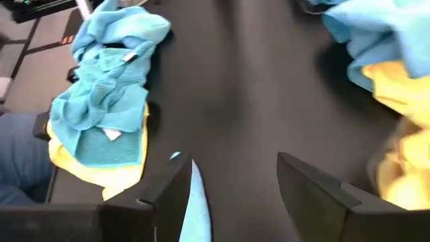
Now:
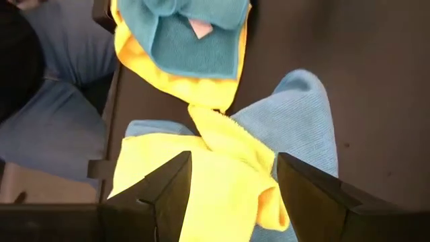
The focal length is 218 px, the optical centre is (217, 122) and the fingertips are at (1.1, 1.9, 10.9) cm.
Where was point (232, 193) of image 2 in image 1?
out of view
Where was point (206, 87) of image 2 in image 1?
[119, 173]
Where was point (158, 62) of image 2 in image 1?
[81, 161]
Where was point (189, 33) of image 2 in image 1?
[104, 138]
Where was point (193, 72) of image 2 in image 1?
[109, 164]
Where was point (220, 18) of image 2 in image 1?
[124, 126]
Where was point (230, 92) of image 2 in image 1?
[137, 175]
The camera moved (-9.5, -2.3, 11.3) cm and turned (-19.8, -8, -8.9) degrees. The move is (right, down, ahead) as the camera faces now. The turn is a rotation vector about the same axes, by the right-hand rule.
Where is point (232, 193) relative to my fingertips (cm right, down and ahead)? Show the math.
Match in image 1: out of view, so can't triangulate
Depth ≈ 18.9 cm
Right of the camera = (x - centre x) · depth / focal length = (232 - 217) · 18.9 / 218 = 1.3 cm
Down from the camera = (y - centre y) · depth / focal length = (193 - 122) · 18.9 / 218 = 6.2 cm
Offset = (right, down, depth) - fingertips = (1.3, 6.2, 18.9) - (1.1, 1.9, 10.9) = (0.2, 4.3, 8.0) cm
If I closed now, would that point be between the fingertips? no
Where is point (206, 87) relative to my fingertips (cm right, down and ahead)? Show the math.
Match in image 1: (119, 173)
Lens distortion: small
Without the rotation = (119, 173) rotated by (19.8, 8, 8.9) degrees = (154, 84)
Disparity in x = 154 - 206 = -52 px
Pixels from centre = 154 - 217 = -63 px
Depth = (focal length · move right - pixels from centre · move ahead) / disparity = (218 · (-9.5) - (-63) · 11.3) / (-52) = (-2071 - (-711.9)) / (-52) = -1359.1 / (-52) = 26.1 cm
Right of the camera = (x - centre x) · depth / focal length = (206 - 217) · 26.1 / 218 = -1.3 cm
Down from the camera = (y - centre y) · depth / focal length = (87 - 122) · 26.1 / 218 = -4.2 cm
Offset = (right, down, depth) - fingertips = (-1.3, -4.2, 26.1) - (1.1, 1.9, 10.9) = (-2.4, -6.1, 15.2) cm
If I closed now, would that point be between the fingertips? no
